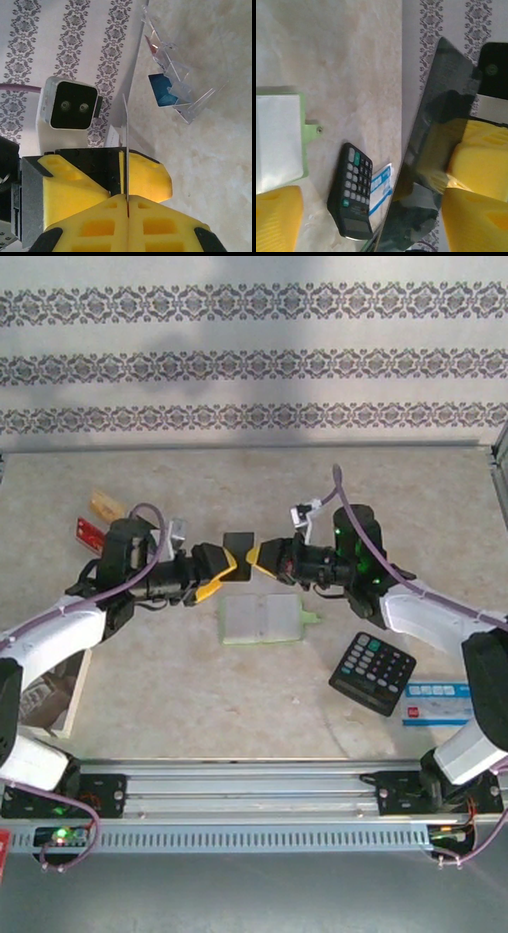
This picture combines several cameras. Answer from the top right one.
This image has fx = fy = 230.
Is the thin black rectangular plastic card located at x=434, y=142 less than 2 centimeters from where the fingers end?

No

